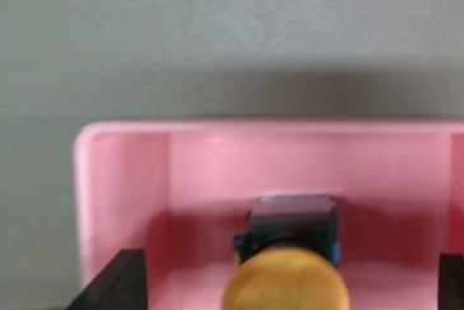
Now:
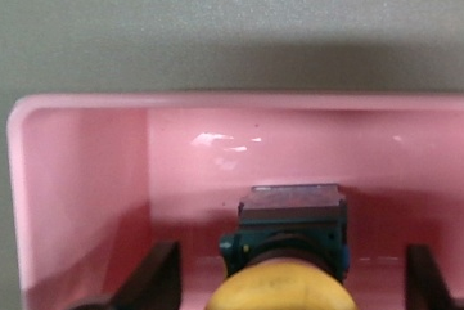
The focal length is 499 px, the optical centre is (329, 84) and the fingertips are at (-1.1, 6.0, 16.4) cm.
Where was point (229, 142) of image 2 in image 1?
[239, 159]
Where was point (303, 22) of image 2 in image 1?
[301, 59]
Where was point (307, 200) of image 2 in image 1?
[304, 207]
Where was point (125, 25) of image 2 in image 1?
[152, 61]
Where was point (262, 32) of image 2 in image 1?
[266, 67]
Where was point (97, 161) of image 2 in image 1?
[134, 174]
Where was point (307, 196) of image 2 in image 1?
[304, 204]
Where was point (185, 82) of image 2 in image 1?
[202, 109]
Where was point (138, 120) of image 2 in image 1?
[164, 141]
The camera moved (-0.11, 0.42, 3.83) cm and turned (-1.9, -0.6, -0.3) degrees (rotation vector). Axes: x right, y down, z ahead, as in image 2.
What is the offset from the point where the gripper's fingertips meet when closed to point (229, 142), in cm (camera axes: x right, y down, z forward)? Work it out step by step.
Match in image 1: (239, 159)
Lens distortion: small
Corrected for the turn = (239, 159) rotated by (1.9, 0.6, 0.3) degrees = (244, 142)
Shift in x = 244 - 229 = 15 px
Pixels from centre = 244 - 329 = -85 px
Depth = (focal length * move right - pixels from centre * move ahead) / shift = (499 * (-0.11) - (-85) * 3.83) / 15 = (-54.89 - (-325.55)) / 15 = 270.66 / 15 = 18.0 cm
Right of the camera = (x - centre x) * depth / focal length = (229 - 329) * 18.0 / 499 = -3.6 cm
Down from the camera = (y - centre y) * depth / focal length = (142 - 84) * 18.0 / 499 = 2.1 cm
From the fingertips = (right, down, depth) - fingertips = (-3.6, 2.1, 18.0) - (-1.1, 6.0, 16.4) = (-2.5, -3.9, 1.6) cm
Between the fingers? no
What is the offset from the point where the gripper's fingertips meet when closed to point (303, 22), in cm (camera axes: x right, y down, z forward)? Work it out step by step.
Match in image 1: (301, 59)
Lens distortion: small
Corrected for the turn = (301, 59) rotated by (1.9, 0.6, 0.3) degrees = (306, 42)
Shift in y = 42 - 22 = 20 px
Pixels from centre = 42 - 84 = -42 px
Depth = (focal length * move down - pixels from centre * move ahead) / shift = (499 * 0.42 - (-42) * 3.83) / 20 = (209.58 - (-160.86)) / 20 = 370.44 / 20 = 18.5 cm
Right of the camera = (x - centre x) * depth / focal length = (303 - 329) * 18.5 / 499 = -1.0 cm
Down from the camera = (y - centre y) * depth / focal length = (22 - 84) * 18.5 / 499 = -2.3 cm
From the fingertips = (right, down, depth) - fingertips = (-1.0, -2.3, 18.5) - (-1.1, 6.0, 16.4) = (0.1, -8.3, 2.1) cm
Between the fingers? no
